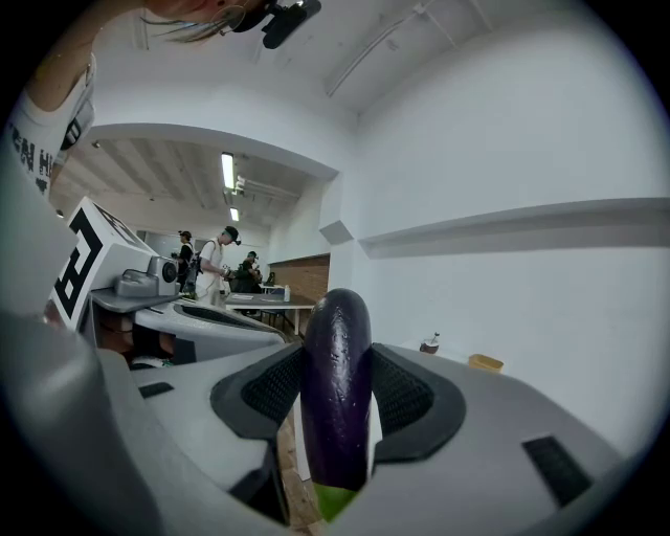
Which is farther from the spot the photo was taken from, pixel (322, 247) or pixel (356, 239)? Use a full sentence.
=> Measured from the camera, the farther of pixel (322, 247) and pixel (356, 239) is pixel (322, 247).
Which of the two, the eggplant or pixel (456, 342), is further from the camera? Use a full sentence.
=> Out of the eggplant and pixel (456, 342), the one further from the camera is pixel (456, 342).
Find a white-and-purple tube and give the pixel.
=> I can't see the white-and-purple tube here.
